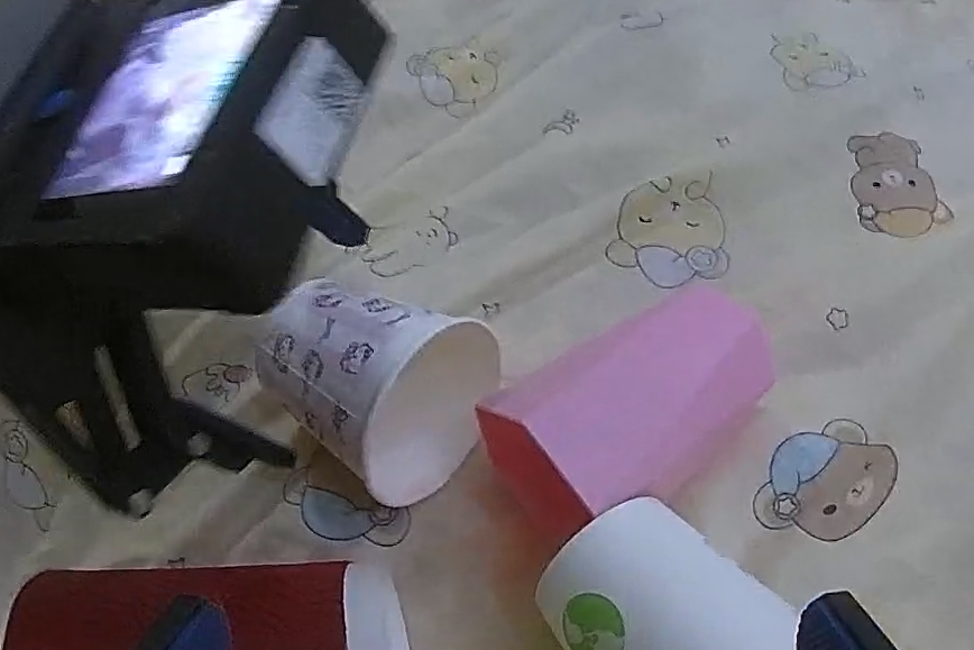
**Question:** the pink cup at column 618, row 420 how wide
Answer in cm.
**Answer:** 5.6 centimetres

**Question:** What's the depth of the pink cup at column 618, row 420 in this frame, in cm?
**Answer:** 21.1 centimetres

